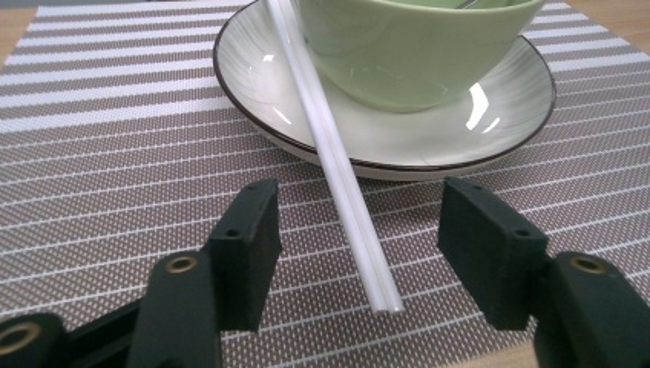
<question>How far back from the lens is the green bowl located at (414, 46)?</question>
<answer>13.0 centimeters</answer>
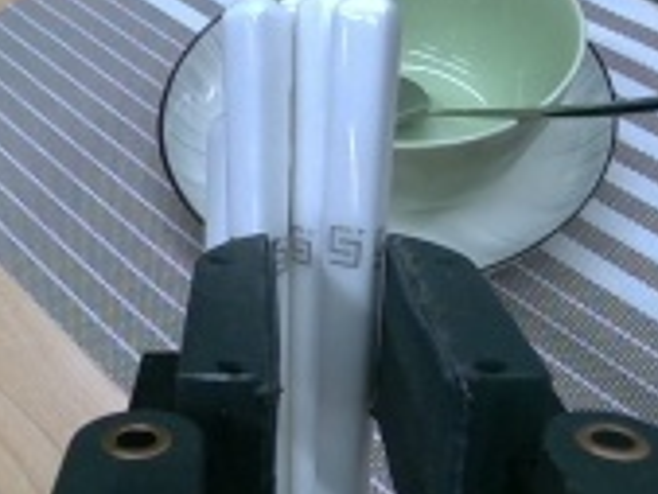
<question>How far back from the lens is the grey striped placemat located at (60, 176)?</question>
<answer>37.2 centimeters</answer>
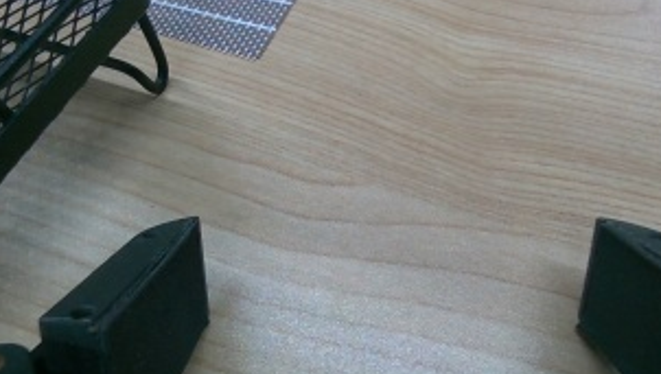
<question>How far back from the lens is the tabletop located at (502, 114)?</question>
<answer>12.8 centimeters</answer>
